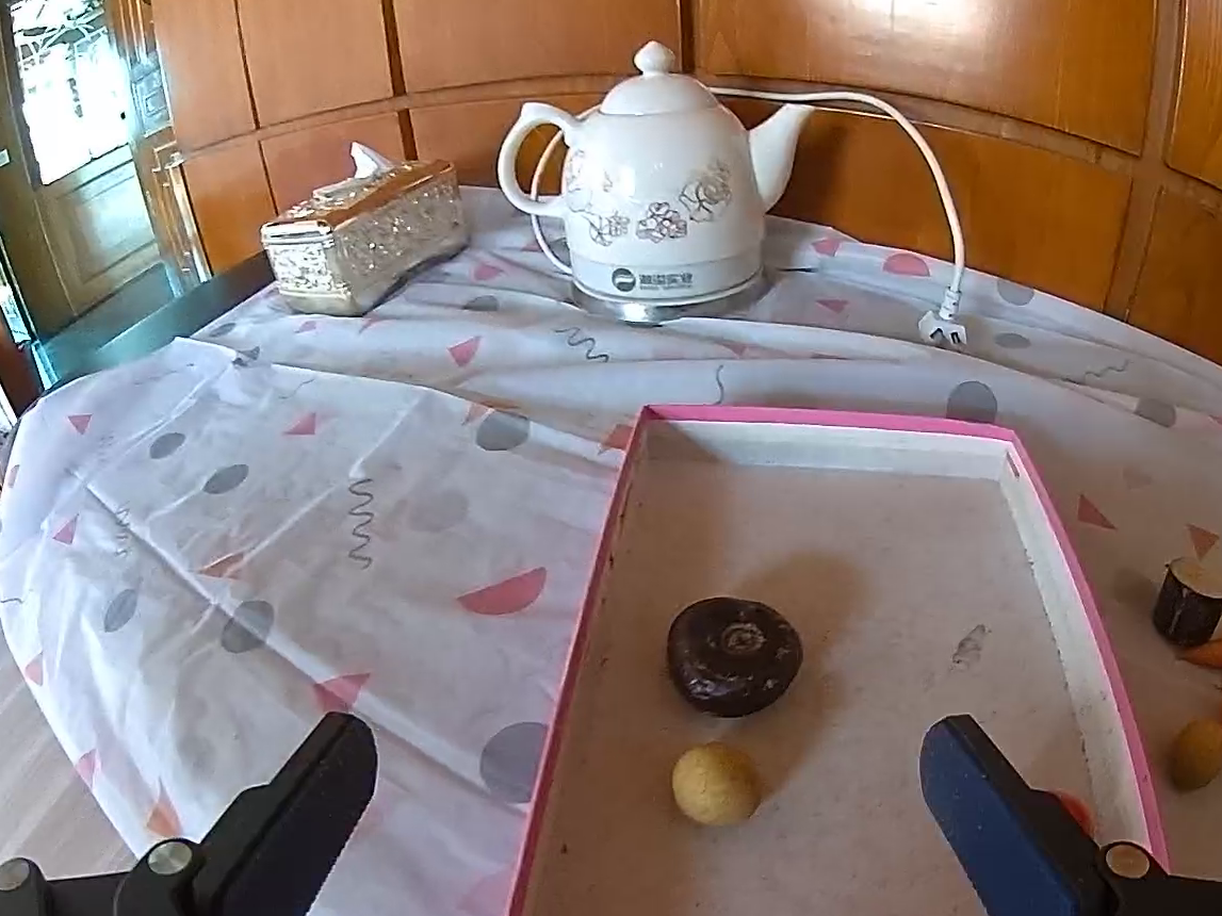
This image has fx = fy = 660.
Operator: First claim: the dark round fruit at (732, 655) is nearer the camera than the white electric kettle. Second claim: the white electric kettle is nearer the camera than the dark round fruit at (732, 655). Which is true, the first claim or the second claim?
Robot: The first claim
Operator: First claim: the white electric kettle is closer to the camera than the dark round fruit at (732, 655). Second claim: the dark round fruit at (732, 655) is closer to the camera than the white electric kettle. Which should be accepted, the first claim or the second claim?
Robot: The second claim
